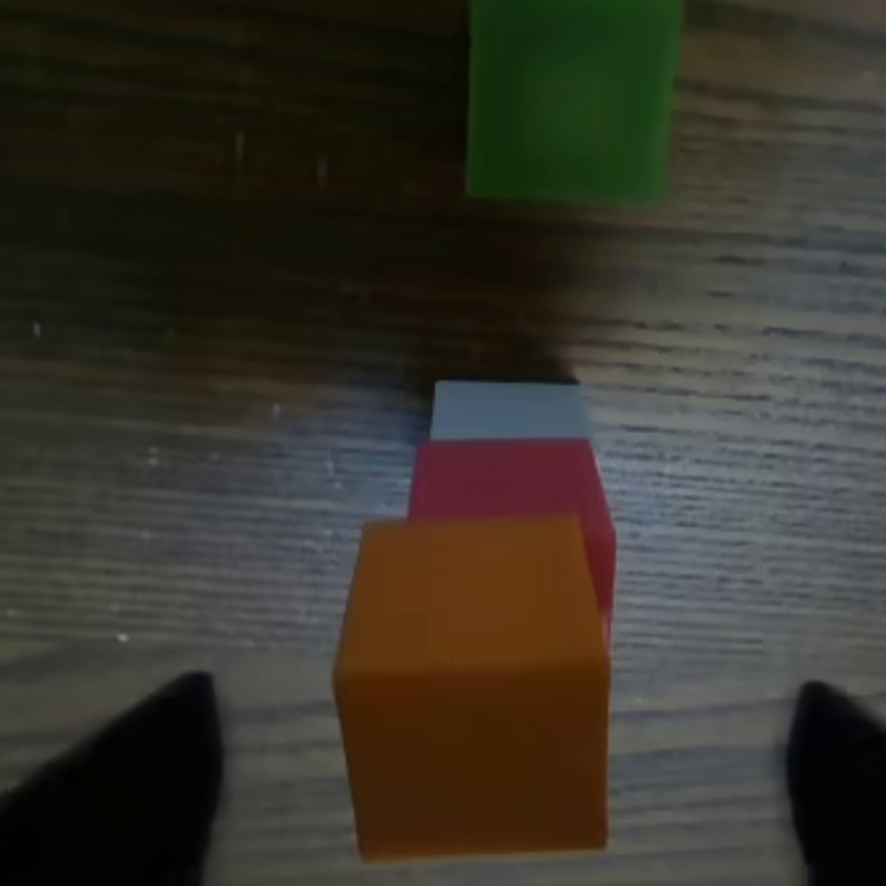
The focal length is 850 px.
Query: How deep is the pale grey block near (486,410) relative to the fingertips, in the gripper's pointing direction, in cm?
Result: ~6 cm
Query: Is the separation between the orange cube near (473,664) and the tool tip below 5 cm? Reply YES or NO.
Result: YES
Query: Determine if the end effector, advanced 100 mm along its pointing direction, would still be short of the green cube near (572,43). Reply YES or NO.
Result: NO
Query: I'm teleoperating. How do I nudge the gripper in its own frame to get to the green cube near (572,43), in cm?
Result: right 1 cm; up 7 cm; forward 5 cm
